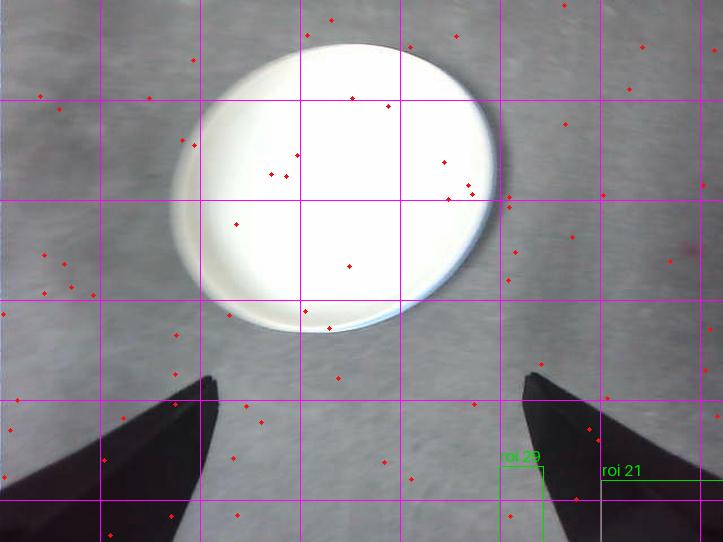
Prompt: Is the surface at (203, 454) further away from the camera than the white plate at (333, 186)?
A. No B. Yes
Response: A

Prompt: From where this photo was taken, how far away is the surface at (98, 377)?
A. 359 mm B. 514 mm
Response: A

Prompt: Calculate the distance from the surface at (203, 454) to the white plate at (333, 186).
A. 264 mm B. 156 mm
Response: A

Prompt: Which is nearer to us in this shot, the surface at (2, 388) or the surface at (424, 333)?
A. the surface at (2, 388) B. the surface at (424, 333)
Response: B

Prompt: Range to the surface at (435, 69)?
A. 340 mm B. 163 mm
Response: A

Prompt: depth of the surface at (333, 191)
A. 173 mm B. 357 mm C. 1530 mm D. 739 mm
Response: B

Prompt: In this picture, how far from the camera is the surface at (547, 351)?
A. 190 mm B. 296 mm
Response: B

